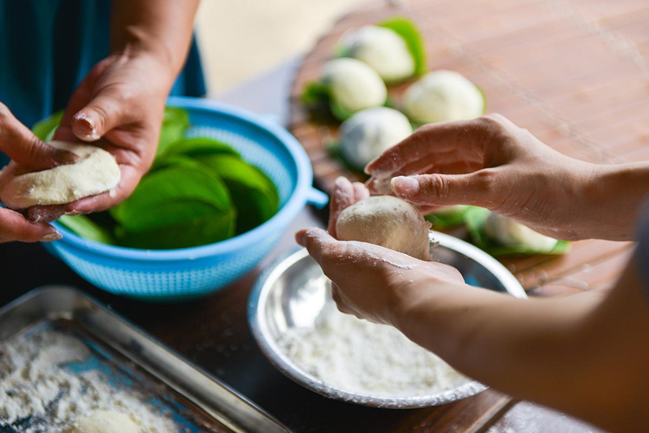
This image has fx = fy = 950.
**Question:** Compute the norm of the vector from the blue plastic colander located at 207,257 to the stack of green leaves located at 181,195.
**Answer:** ~82 millimeters

**Question:** Determine whether the blue plastic colander is wider than 400 millimeters.
**Answer:** no

**Question:** wondering how long the stack of green leaves is
**Answer:** ~186 millimeters

**Question:** From end to end, how long is the metal bowl located at 308,301?
**Answer:** ~230 millimeters

